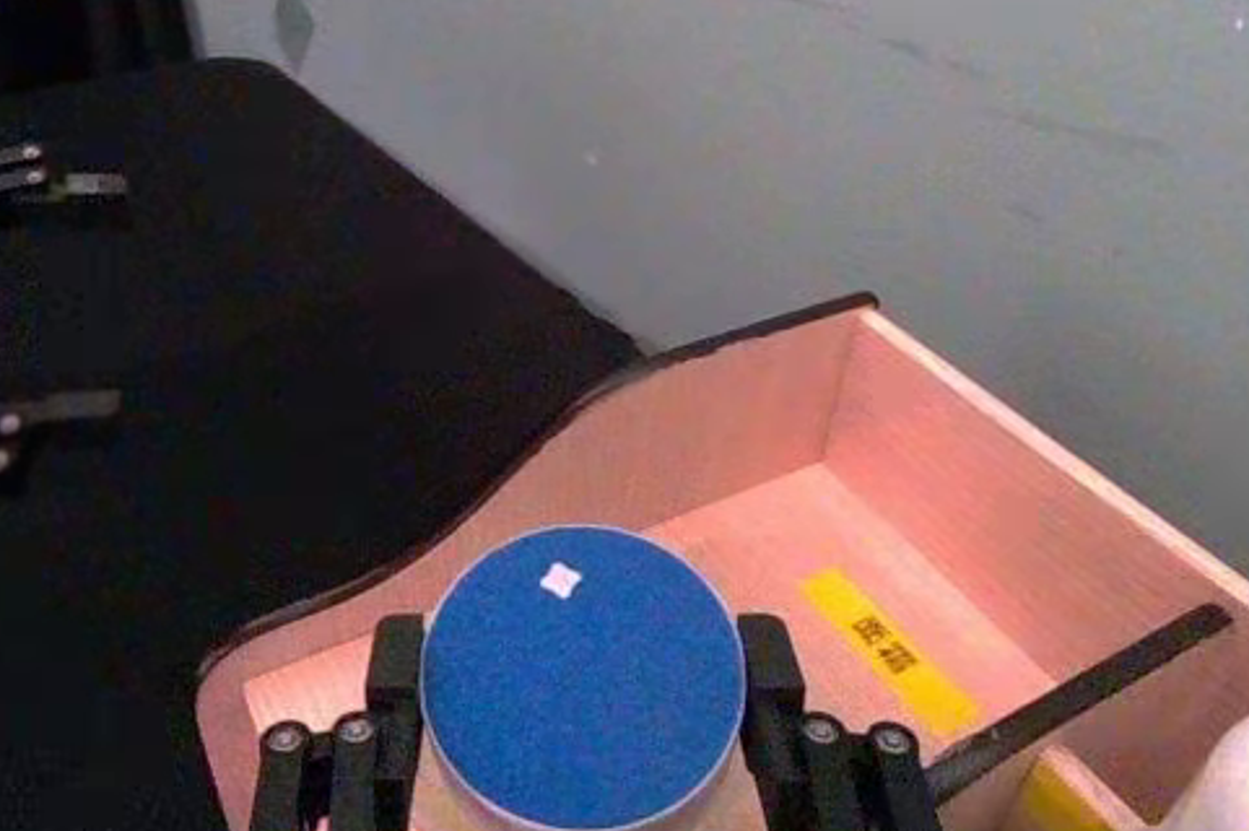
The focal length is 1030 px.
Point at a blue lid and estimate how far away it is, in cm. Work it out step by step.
Location: (580, 673)
Endpoints: (421, 680), (743, 680)
Apparent size = 743 - 421 = 322 px
Physical size: about 4.6 cm
Depth = focal length * physical size / apparent size = 1030 * 4.6 / 322 = 14.7 cm
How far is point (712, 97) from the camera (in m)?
0.40
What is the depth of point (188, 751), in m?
0.31
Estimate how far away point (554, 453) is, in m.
0.24
